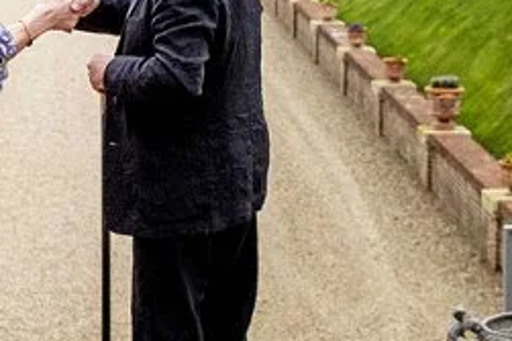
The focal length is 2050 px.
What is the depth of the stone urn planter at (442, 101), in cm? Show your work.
Opposite edges: (444, 75), (444, 128)
Actual size ≈ 37.3 cm
Size in the image = 128 − 75 = 53 px
Distance = focal length × actual size / size in the image = 2050 × 37.3 / 53 = 1442.7 cm
